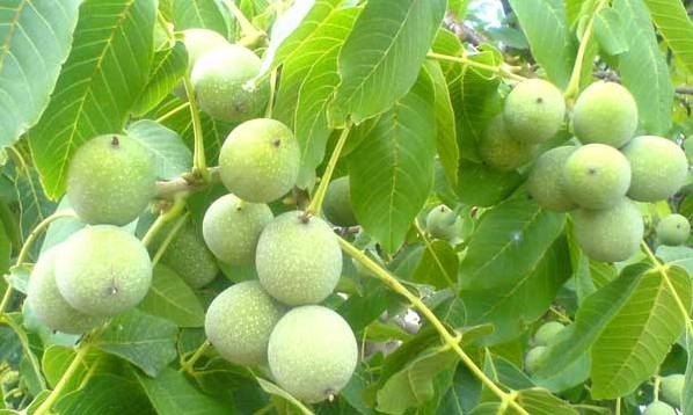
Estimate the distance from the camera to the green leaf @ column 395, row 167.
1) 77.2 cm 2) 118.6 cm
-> 1
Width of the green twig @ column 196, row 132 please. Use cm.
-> 0.5 cm
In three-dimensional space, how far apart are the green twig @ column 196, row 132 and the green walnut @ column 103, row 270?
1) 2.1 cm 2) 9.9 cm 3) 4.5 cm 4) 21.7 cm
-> 2
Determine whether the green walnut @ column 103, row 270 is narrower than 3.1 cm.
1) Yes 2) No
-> 2
